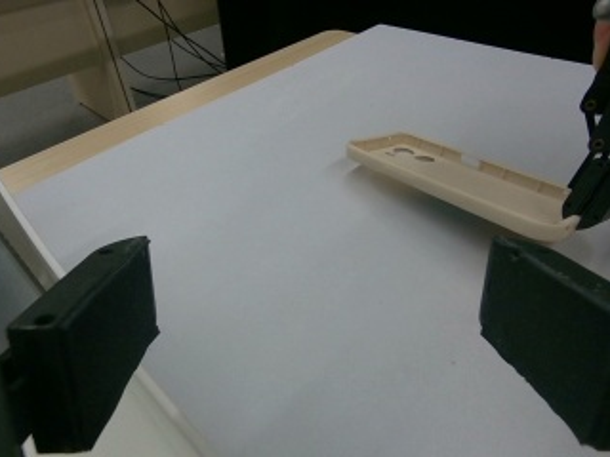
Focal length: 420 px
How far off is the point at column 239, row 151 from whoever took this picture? 38.6 centimetres
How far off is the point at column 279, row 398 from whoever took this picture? 20.7 centimetres
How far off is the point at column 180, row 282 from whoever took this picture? 26.5 centimetres
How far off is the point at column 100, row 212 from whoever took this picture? 32.3 centimetres
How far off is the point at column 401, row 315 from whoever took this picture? 24.5 centimetres
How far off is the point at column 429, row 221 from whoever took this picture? 30.6 centimetres
